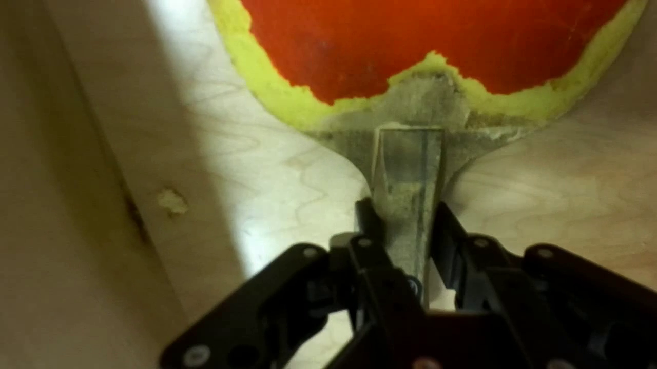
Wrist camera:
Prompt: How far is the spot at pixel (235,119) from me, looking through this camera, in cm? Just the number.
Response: 15.5

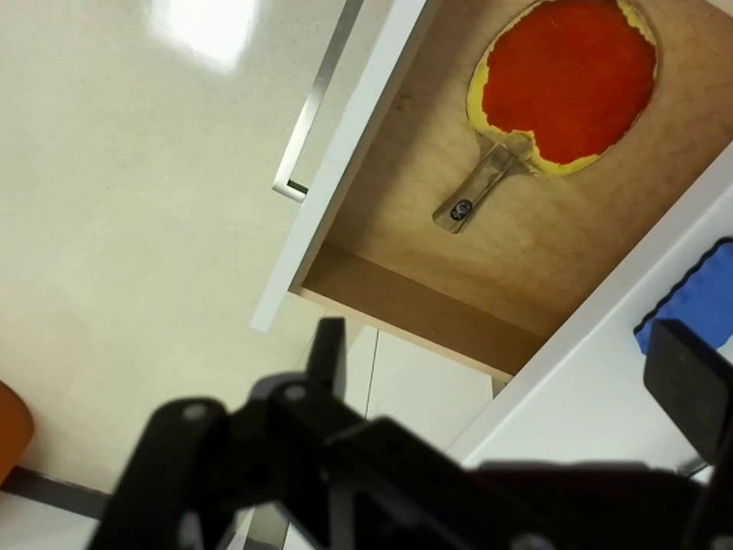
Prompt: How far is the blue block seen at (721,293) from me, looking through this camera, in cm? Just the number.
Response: 39.0

